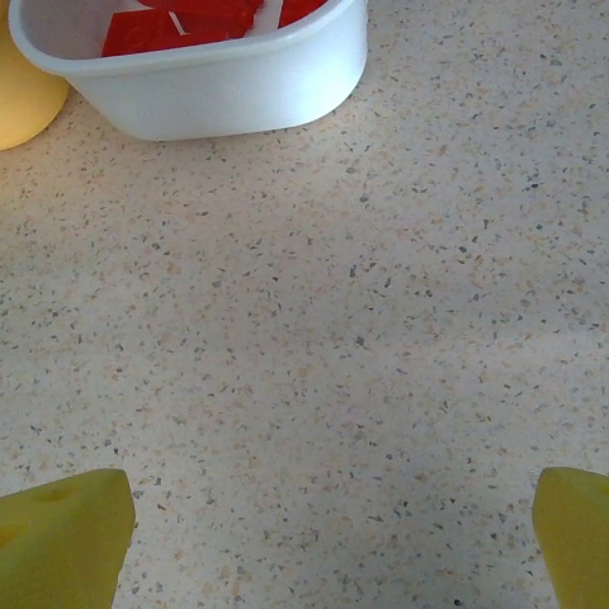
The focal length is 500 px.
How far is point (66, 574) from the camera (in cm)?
7.2
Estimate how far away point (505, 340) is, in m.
0.20
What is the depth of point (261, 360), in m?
0.21
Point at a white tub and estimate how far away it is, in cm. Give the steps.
Location: (234, 95)
Endpoints: (43, 70), (363, 70)
Size in pixels = 363 - 43 = 320 px
Physical size ≈ 13.9 cm
Distance from the camera = focal length * physical size / size in pixels = 500 * 13.9 / 320 = 21.7 cm
